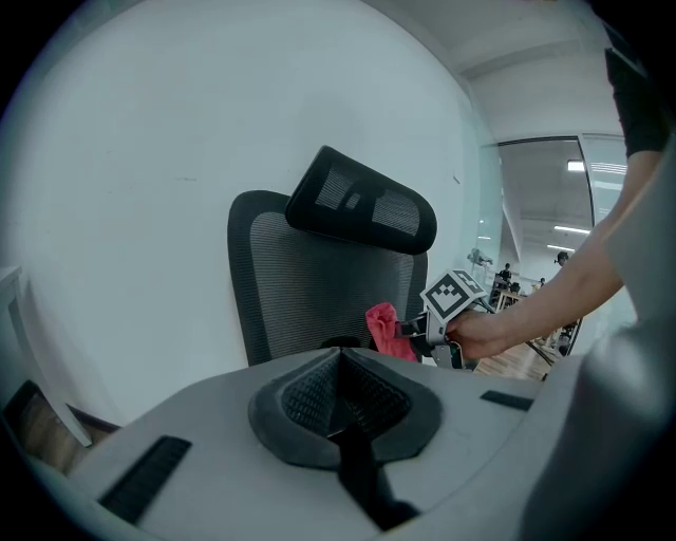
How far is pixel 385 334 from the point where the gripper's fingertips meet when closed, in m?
0.237

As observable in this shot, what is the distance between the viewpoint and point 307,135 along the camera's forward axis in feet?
1.090

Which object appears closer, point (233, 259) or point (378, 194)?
point (233, 259)

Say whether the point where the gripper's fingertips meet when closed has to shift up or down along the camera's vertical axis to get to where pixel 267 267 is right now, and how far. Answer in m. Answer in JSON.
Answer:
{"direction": "up", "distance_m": 0.057}

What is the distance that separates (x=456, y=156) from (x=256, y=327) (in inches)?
46.21

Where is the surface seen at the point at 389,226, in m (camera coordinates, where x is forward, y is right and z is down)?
(0.328, 0.108, -0.093)

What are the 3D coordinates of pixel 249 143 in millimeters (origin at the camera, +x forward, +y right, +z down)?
(276, -202, -288)

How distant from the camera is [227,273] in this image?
302 mm

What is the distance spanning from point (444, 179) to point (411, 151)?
0.255 meters

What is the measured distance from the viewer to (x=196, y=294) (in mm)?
274

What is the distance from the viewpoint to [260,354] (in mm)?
237

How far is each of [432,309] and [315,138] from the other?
1.528 ft

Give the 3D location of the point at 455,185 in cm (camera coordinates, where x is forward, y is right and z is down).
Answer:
(67.9, 62.3, -45.2)

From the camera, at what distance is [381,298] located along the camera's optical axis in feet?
1.266

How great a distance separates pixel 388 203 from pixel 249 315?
34.1 centimetres

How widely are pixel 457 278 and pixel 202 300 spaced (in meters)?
0.486

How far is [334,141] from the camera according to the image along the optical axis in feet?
1.198

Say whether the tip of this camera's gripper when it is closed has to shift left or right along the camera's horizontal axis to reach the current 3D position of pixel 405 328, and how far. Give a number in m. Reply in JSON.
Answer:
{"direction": "right", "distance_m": 0.117}

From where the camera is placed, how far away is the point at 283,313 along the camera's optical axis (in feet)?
0.879

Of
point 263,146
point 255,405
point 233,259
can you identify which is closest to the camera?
point 255,405

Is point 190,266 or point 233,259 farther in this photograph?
point 190,266

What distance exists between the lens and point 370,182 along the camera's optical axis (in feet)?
0.982

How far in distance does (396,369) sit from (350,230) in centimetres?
25.5

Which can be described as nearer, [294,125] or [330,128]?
[294,125]

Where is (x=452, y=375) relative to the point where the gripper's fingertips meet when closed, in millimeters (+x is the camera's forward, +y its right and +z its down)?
(-48, 49, 0)

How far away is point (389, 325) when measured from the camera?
0.314 meters

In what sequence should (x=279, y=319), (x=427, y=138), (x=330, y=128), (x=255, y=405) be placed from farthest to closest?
(x=427, y=138)
(x=330, y=128)
(x=279, y=319)
(x=255, y=405)
